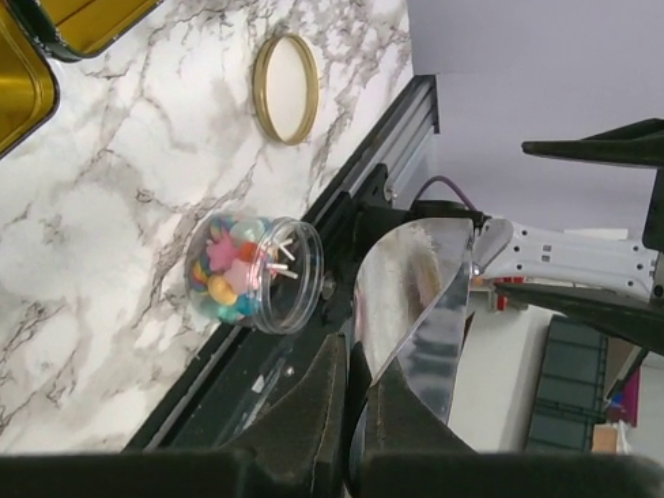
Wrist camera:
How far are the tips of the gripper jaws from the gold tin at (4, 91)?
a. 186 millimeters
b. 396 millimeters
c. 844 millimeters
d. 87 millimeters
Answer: a. 186 millimeters
